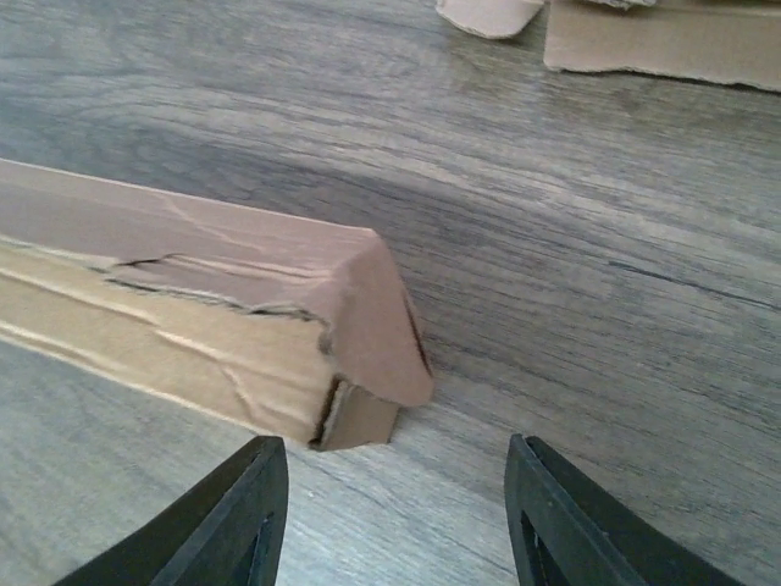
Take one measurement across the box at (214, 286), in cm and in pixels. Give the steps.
Physical size ≈ 5.4 cm
Endpoints: (191, 407), (230, 204)
Apparent size = √((230 - 191)² + (407 - 204)²) = 207 px
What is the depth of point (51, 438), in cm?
23.5
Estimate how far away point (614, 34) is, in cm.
21.0
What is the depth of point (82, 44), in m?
0.331
